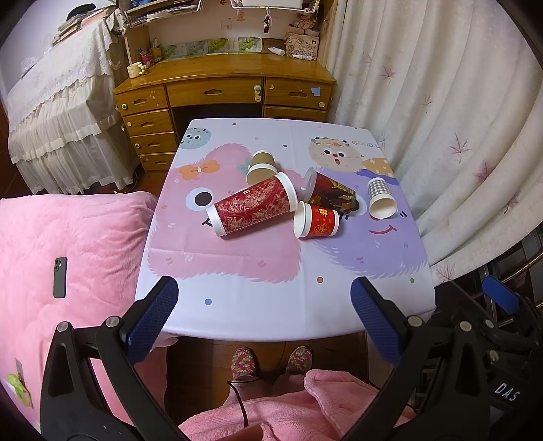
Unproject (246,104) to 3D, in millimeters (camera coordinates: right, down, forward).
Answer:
(-122, -650, 1101)

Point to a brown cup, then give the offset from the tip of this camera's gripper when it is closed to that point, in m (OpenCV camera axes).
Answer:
(260, 166), offset (-0.015, -0.149, 0.346)

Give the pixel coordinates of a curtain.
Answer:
(441, 136)

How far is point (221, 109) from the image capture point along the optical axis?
43.76 inches

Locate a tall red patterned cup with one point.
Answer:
[255, 207]

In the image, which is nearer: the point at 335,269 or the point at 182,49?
the point at 335,269

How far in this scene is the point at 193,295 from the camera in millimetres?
366

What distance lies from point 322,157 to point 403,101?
380mm

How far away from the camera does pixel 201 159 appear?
57.1 cm

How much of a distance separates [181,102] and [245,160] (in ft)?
2.592

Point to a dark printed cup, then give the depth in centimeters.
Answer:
(331, 192), 44.5 centimeters

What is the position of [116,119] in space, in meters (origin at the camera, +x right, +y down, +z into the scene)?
(-1.002, -0.644, 1.014)

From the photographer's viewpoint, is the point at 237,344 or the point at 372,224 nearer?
the point at 372,224

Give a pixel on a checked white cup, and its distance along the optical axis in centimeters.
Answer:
[382, 198], 50.0 centimeters

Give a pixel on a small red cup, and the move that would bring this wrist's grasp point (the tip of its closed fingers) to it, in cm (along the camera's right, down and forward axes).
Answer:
(317, 221), offset (10.4, -2.4, 29.2)

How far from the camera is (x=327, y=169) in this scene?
584 millimetres

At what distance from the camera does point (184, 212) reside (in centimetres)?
46.7

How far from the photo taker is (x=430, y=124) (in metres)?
0.449

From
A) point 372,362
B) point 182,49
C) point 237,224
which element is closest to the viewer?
point 237,224

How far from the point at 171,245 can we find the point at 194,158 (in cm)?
27.8

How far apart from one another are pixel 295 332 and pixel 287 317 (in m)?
0.033

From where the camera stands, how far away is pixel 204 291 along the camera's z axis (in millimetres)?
373

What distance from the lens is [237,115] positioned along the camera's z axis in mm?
1154
